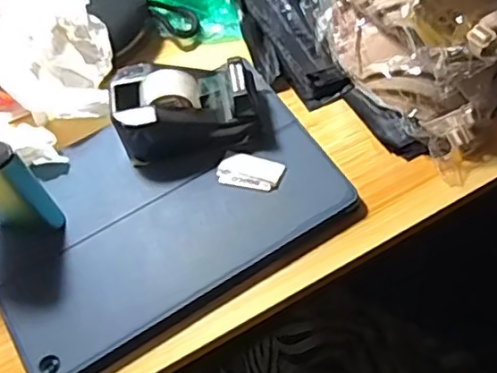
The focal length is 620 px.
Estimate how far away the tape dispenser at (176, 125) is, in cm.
43.7
